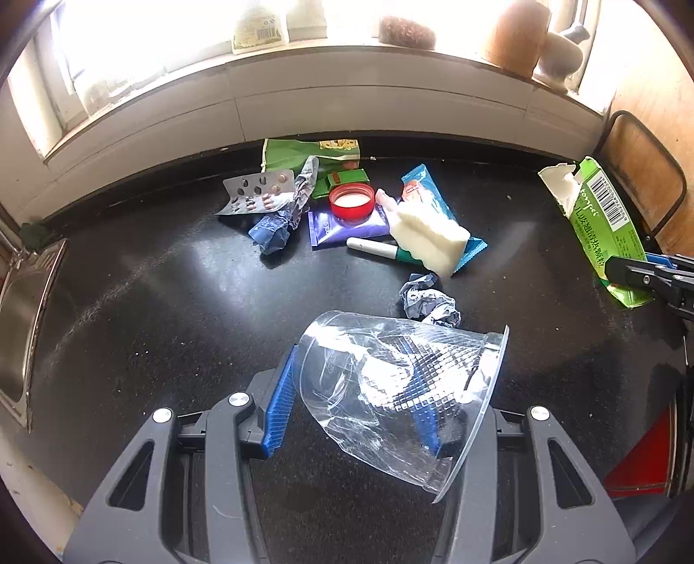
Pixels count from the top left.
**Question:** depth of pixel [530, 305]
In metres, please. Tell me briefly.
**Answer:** Maybe 0.248 m.

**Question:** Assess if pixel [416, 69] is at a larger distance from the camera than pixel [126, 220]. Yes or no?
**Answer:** no

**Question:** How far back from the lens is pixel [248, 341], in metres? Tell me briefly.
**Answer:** 0.231 m or so.

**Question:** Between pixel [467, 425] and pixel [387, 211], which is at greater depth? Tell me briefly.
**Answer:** Pixel [387, 211] is the farther one.

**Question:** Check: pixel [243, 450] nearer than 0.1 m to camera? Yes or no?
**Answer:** yes

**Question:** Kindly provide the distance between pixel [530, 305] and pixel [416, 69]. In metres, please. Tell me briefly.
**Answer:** It comes to 0.315 m.

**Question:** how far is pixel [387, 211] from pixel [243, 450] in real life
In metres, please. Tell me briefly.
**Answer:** Roughly 0.266 m in a straight line.

